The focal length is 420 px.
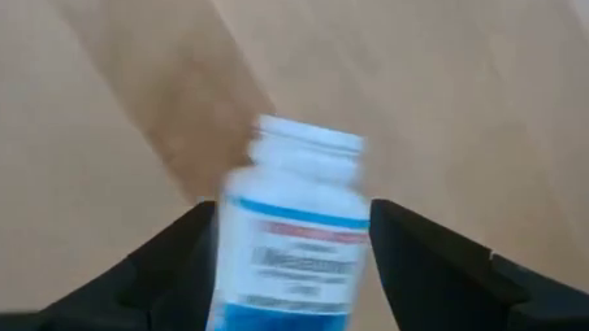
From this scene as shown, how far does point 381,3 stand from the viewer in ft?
0.562

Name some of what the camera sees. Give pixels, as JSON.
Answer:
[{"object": "blue label", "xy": [287, 256]}]

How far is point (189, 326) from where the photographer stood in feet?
0.273

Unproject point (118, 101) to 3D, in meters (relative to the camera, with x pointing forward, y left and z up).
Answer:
(0.149, 0.065, 0.023)

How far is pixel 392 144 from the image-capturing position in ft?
0.601

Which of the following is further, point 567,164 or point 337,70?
point 567,164

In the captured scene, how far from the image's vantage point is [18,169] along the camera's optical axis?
14.3 centimetres

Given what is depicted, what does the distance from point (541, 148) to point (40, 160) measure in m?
0.214

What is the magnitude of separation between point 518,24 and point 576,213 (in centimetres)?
9.7

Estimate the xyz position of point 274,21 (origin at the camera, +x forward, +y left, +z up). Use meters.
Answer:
(0.160, 0.008, 0.056)

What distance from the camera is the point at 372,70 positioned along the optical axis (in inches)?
6.90

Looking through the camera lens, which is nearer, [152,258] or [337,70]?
[152,258]

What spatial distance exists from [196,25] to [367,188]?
96 millimetres

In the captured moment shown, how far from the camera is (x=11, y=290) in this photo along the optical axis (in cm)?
14.9

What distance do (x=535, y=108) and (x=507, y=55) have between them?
0.094 feet

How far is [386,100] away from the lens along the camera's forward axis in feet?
0.588

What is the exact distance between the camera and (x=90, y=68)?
0.473 feet

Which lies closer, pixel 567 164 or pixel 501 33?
pixel 501 33
